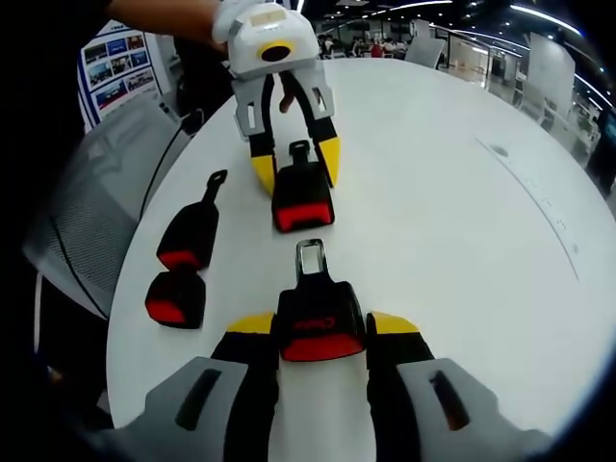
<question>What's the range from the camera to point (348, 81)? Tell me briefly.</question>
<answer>Looks like 55.1 cm.</answer>
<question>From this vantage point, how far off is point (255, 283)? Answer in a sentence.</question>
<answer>It's about 15.5 cm away.</answer>
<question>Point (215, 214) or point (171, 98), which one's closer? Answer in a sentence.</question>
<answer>Point (215, 214) is closer.</answer>
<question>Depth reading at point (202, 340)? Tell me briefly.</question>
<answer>About 12.6 cm from the camera.</answer>
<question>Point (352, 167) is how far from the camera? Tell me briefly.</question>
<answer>Somewhere near 23.0 cm.</answer>
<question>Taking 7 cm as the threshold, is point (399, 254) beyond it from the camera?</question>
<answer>Yes.</answer>
